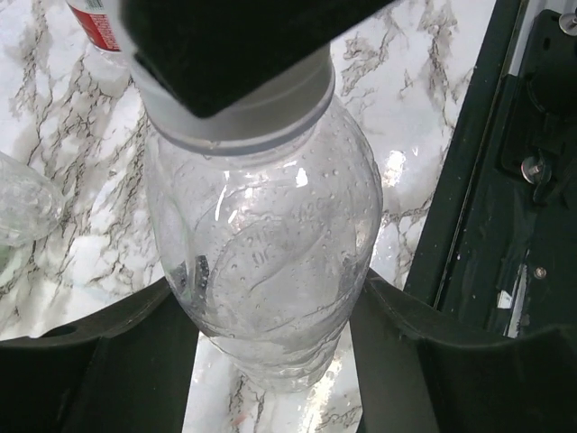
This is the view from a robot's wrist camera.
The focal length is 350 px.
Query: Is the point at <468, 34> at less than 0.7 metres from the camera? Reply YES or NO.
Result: YES
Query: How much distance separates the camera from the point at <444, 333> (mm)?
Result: 71 millimetres
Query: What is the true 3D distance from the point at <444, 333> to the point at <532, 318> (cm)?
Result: 30.8 centimetres
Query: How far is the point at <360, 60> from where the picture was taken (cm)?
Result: 35.4 centimetres
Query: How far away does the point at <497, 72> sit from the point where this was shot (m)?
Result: 0.367 metres
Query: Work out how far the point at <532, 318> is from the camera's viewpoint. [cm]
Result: 31.0 centimetres
